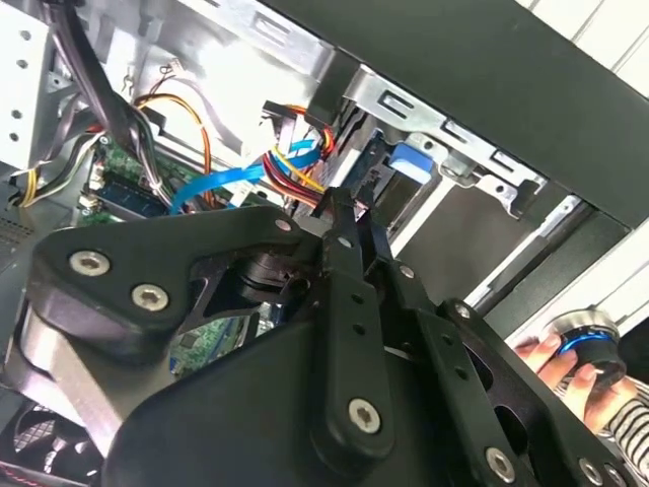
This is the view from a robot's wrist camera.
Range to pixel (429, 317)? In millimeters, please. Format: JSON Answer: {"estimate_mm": 99}
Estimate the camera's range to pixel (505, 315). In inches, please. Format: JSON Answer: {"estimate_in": 7.0}
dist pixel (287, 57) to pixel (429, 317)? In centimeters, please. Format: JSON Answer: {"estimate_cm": 9.1}
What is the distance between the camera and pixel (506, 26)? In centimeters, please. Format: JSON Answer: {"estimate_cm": 11.8}
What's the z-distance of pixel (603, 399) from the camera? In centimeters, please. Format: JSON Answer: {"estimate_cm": 40.8}
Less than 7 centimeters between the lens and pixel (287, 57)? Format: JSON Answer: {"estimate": false}
